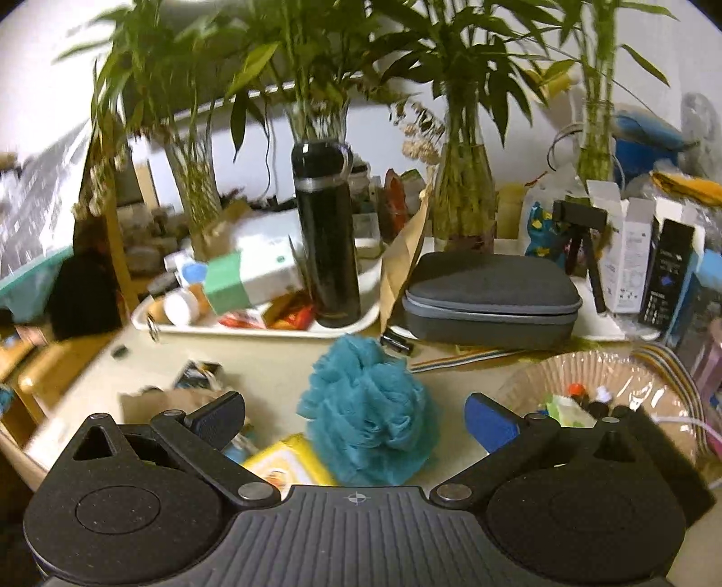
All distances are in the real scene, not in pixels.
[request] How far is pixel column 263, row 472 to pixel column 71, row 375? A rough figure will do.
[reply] 66 cm
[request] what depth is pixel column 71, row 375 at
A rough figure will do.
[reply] 55 cm
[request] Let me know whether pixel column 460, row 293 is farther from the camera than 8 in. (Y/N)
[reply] Y
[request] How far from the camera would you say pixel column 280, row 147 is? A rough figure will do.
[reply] 101 cm
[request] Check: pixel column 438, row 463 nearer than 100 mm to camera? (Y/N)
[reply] N
